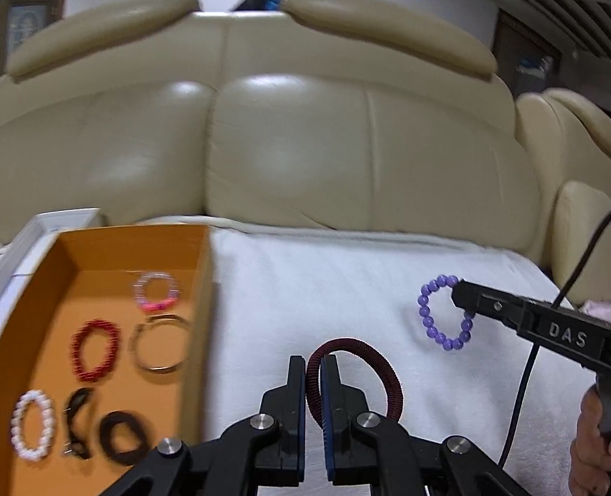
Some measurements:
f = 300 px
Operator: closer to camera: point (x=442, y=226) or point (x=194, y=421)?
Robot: point (x=194, y=421)
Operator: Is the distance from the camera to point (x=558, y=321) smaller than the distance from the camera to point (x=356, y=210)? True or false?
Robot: true
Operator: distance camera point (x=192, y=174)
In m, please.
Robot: about 0.426 metres
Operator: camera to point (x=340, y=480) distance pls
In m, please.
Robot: about 0.059 metres
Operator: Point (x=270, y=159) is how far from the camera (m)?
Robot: about 0.417 metres
